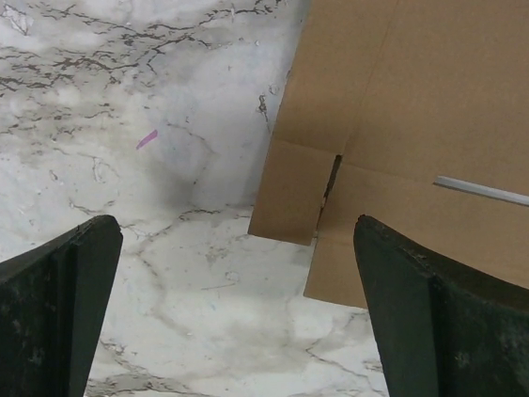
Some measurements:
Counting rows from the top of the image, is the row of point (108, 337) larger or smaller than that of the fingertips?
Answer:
larger
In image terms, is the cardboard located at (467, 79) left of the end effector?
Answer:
no
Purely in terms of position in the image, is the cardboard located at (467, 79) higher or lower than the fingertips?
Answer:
higher
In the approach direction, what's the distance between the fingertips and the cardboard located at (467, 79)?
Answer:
approximately 1.8 in
